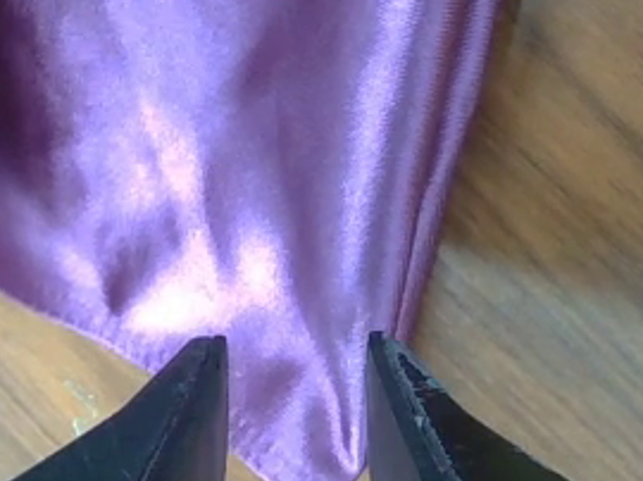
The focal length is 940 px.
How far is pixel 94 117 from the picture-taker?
0.190 meters

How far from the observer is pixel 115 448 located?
0.313ft

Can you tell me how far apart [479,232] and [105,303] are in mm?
89

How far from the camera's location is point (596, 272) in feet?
0.518

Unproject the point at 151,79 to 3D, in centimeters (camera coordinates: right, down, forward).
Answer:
(-3.3, -3.1, 17.8)

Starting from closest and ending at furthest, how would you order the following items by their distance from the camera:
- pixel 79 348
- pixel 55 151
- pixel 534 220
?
pixel 534 220
pixel 55 151
pixel 79 348

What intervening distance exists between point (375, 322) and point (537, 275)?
0.030 metres

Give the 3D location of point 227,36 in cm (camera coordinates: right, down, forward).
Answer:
(-1.7, -3.6, 16.4)

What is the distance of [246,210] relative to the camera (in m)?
0.179

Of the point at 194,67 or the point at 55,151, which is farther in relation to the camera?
the point at 55,151

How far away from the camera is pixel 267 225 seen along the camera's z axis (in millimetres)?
177

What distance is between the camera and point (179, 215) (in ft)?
0.625

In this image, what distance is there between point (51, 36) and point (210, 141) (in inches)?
1.60

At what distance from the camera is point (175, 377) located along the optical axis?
4.75 inches

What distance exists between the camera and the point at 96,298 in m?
0.208

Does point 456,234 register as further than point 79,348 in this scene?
No

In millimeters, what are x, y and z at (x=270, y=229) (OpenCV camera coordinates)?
(-10, -2, 177)

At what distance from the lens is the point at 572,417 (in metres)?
0.175

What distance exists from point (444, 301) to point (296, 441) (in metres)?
0.046

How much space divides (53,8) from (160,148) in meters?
0.034

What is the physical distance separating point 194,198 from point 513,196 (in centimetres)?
6.4

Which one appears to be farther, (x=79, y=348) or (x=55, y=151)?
(x=79, y=348)

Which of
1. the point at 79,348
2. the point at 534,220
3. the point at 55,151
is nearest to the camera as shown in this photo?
the point at 534,220
